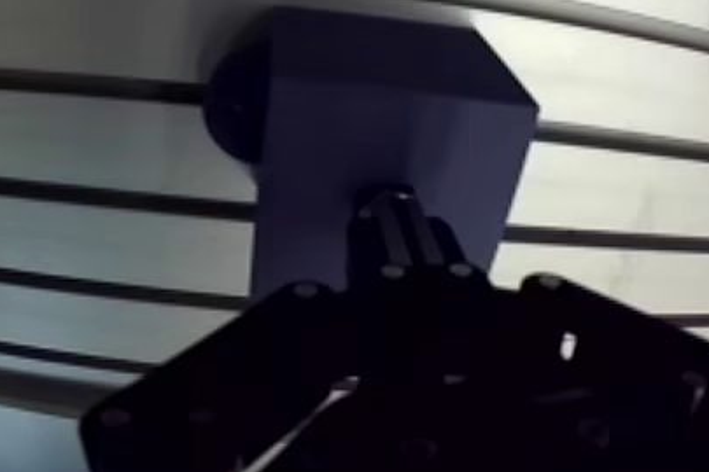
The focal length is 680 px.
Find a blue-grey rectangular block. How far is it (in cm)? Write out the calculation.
Location: (401, 107)
Opposite edges: (262, 153), (521, 168)
Span in pixels = √((521 − 262)² + (168 − 153)²) = 259 px
Real span ≈ 7.4 cm
Depth = focal length × real span / span in pixels = 680 × 7.4 / 259 = 19.4 cm
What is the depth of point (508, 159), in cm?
18.3
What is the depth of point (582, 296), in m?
0.124
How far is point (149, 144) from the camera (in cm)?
26.0
